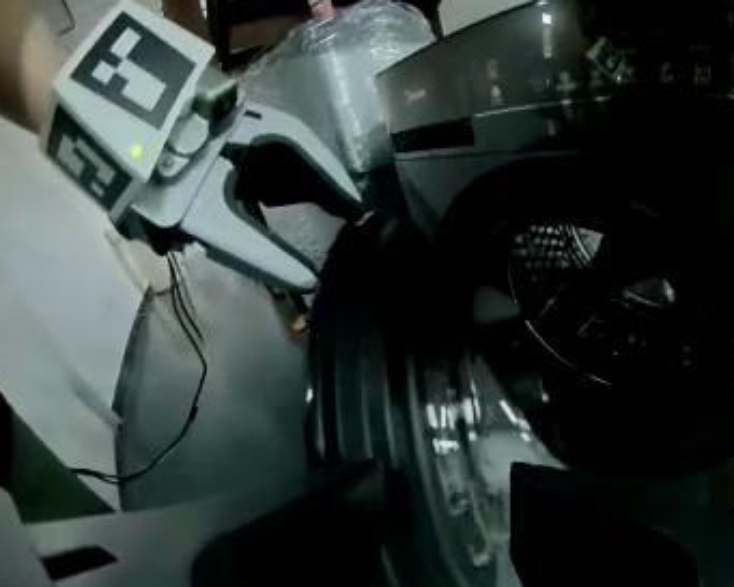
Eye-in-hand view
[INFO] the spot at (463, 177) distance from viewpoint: 38.1 cm
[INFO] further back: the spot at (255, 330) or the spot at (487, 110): the spot at (255, 330)
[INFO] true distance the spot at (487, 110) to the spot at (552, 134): 8.0 cm
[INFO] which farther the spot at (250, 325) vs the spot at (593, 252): the spot at (250, 325)
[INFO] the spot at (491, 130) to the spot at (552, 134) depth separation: 5.8 cm
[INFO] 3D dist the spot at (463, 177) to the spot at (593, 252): 18.3 cm
